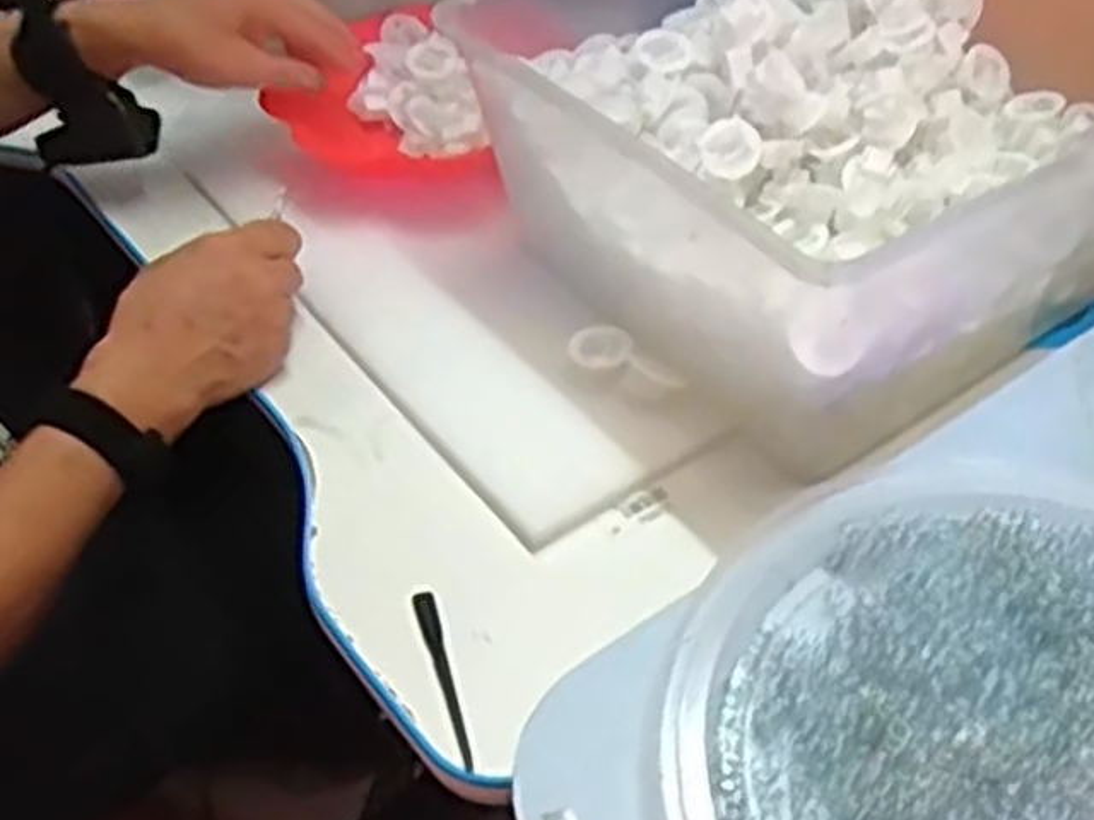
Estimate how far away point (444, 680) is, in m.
0.50
